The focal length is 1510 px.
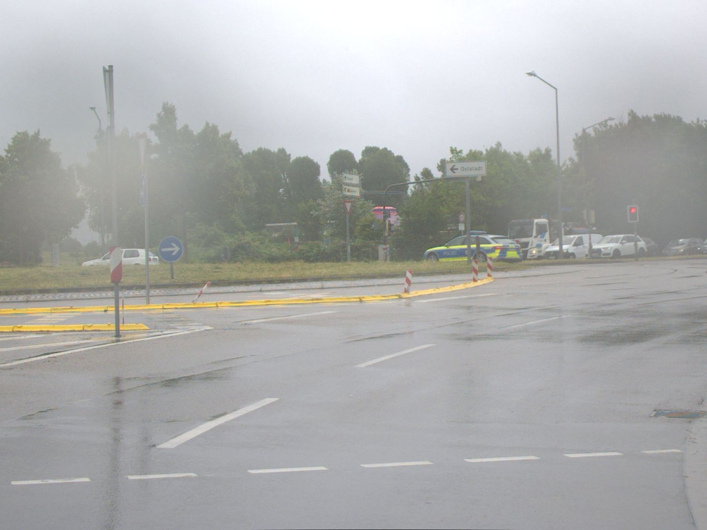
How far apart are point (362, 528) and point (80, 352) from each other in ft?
35.7

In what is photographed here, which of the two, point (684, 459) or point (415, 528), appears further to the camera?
point (684, 459)

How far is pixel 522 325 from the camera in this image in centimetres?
4547

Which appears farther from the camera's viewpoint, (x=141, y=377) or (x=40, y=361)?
(x=141, y=377)

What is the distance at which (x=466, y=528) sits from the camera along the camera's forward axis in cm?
795

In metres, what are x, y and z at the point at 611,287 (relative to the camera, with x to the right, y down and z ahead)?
(5.61, 0.48, 32.81)

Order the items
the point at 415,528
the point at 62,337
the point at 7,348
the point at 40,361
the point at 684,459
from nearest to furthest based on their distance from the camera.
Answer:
the point at 415,528, the point at 684,459, the point at 40,361, the point at 7,348, the point at 62,337

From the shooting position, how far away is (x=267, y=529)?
7.68 meters

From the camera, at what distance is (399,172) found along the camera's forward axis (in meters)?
45.9

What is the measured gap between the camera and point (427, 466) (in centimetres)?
968

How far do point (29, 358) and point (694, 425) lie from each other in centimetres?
863

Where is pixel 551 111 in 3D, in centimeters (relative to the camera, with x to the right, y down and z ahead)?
(588, -455, 4491)

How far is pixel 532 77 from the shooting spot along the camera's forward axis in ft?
148

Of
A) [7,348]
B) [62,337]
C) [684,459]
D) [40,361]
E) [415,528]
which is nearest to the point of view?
[415,528]

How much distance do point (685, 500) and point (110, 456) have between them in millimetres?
13392

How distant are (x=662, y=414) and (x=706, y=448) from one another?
190 cm

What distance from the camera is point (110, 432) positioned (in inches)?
819

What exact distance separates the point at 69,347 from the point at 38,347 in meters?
0.38

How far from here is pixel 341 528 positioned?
25.5 feet

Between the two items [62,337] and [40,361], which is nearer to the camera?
[40,361]

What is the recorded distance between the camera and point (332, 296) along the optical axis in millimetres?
31003

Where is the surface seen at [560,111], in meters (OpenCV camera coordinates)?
(6.17, -4.55, 44.91)

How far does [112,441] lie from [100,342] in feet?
5.50
